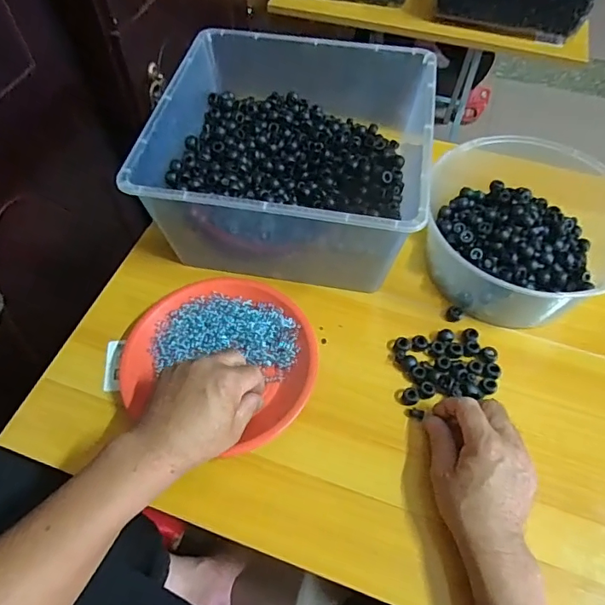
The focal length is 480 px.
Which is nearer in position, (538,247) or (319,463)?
(319,463)

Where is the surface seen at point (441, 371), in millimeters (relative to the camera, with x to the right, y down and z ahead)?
(145, 71, 495)

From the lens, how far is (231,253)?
0.545 m

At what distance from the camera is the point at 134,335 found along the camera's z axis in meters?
0.504

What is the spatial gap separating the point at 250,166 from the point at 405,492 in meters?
0.420

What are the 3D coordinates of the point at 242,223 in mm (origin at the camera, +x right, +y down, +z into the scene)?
(-63, -82, 497)

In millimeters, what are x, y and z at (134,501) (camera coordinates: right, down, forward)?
(-127, 150, 359)

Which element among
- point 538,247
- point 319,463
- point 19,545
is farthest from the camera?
point 538,247

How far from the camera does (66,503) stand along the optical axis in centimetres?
34.1

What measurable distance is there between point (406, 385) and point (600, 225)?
0.307 m

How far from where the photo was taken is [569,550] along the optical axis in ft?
1.430

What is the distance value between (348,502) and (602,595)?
227 millimetres

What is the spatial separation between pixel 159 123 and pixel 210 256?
0.153m

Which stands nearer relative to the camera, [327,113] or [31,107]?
[31,107]

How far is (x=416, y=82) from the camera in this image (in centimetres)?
60.7

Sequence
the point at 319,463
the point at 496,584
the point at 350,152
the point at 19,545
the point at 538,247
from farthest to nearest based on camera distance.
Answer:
the point at 350,152
the point at 538,247
the point at 319,463
the point at 496,584
the point at 19,545

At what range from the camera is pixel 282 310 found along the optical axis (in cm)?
52.3

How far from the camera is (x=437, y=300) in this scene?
1.831 ft

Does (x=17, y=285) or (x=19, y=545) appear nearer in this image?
(x=19, y=545)

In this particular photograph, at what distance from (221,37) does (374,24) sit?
489mm

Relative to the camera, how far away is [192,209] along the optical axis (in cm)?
49.6

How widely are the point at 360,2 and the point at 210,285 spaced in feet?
2.460

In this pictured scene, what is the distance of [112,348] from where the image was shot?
51.7 cm
